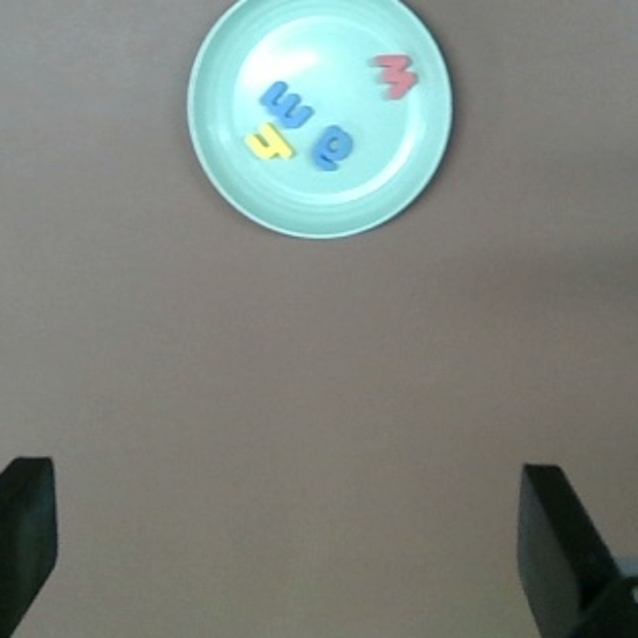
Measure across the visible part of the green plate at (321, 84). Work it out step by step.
Physical size ≈ 20.1 cm
Opposite edges: (188, 105), (451, 105)
Apparent size = 451 − 188 = 263 px
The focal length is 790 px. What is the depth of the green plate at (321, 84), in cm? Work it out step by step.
Distance = focal length × physical size ÷ apparent size = 790 × 20.1 ÷ 263 = 60.4 cm
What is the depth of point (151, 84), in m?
0.630
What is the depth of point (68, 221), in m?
0.653
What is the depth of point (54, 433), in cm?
68.3
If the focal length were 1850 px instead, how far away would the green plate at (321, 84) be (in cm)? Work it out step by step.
Distance = focal length × physical size ÷ apparent size = 1850 × 20.1 ÷ 263 = 141.4 cm
